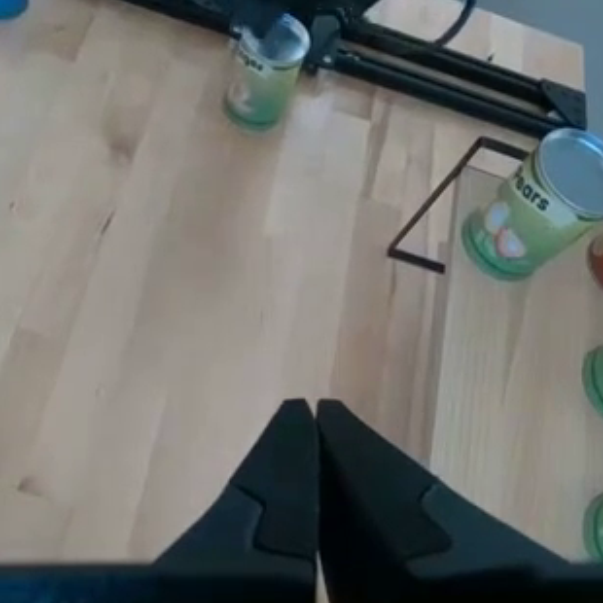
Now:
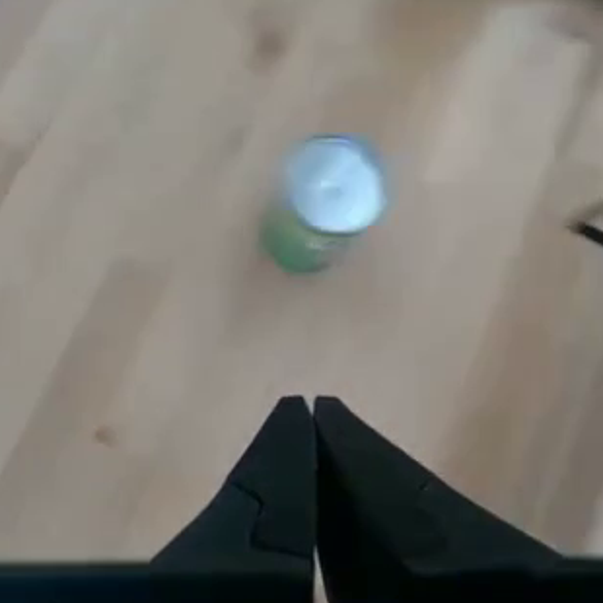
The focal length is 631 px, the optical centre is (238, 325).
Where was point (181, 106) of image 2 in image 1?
[54, 202]
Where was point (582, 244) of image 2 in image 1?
[393, 264]
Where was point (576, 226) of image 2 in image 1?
[388, 252]
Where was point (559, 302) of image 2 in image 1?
[387, 312]
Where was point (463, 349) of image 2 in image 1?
[321, 360]
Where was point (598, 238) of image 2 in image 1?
[400, 256]
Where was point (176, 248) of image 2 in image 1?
[67, 316]
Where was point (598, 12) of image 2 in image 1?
[369, 97]
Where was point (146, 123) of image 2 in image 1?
[26, 220]
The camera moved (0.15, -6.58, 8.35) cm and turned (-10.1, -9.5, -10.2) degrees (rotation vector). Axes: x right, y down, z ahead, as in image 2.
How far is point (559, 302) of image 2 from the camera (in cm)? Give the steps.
Match in image 1: (387, 312)
Lens distortion: small
With the camera's turn undone = (387, 312) rotated by (10.1, 9.5, 10.2) degrees = (516, 234)
Disparity in y = 234 - 302 = -68 px
Pixels from centre = 234 - 325 = -91 px
Depth = (focal length × move down - pixels from centre × move ahead) / disparity = (631 × (-6.58) - (-91) × 8.35) / (-68) = (-4151.98 - (-759.85)) / (-68) = -3392.13 / (-68) = 49.9 cm
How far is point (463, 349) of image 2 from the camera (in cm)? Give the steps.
Match in image 1: (321, 360)
Lens distortion: small
With the camera's turn undone = (321, 360) rotated by (10.1, 9.5, 10.2) degrees = (433, 272)
Disparity in y = 272 - 349 = -77 px
Pixels from centre = 272 - 325 = -53 px
Depth = (focal length × move down - pixels from centre × move ahead) / disparity = (631 × (-6.58) - (-53) × 8.35) / (-77) = (-4151.98 - (-442.55)) / (-77) = -3709.43 / (-77) = 48.2 cm
